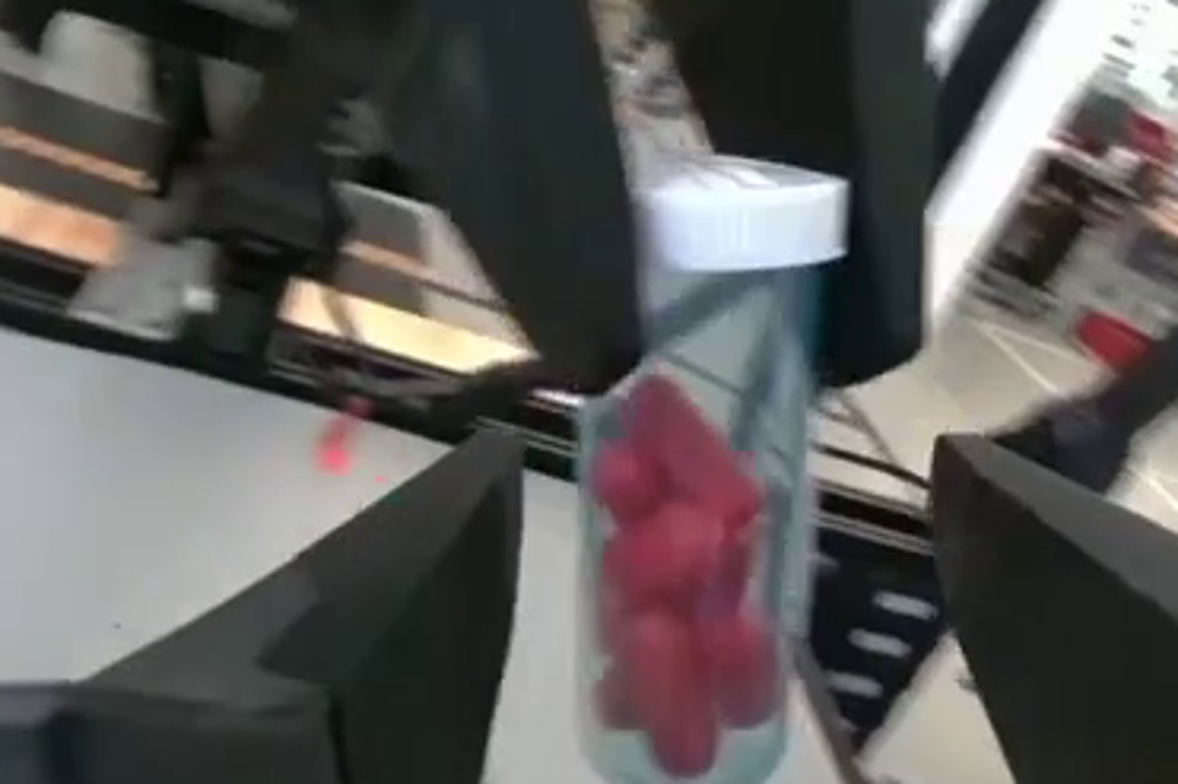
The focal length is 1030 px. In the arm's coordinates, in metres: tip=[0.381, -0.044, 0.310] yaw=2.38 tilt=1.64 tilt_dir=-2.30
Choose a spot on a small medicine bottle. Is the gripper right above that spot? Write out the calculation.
Small medicine bottle: pixel (687, 572)
Where the gripper would land: (732, 474)
Gap right in the image ≈ -0.002 m
Gap up in the image ≈ -0.006 m
Image right, in the arm's axes = (cos(yaw), sin(yaw)) = (cos(2.38), sin(2.38)) = (-0.724, 0.690)
Image up, in the arm's axes = (-sin(yaw), cos(yaw)) = (-0.690, -0.724)
Move = gap right * image right + gap up * image up = -0.002 * (-0.724, 0.690) + (-0.006) * (-0.690, -0.724) = (0.006, 0.003) m
Target = tip + move = (0.381, -0.044) + (0.006, 0.003) = (0.387, -0.041) m
Distance to move = sqrt(0.006^2 + 0.003^2) = 0.007 m
Lined up (within 0.02 m)? 0.007 < 0.02, so yes
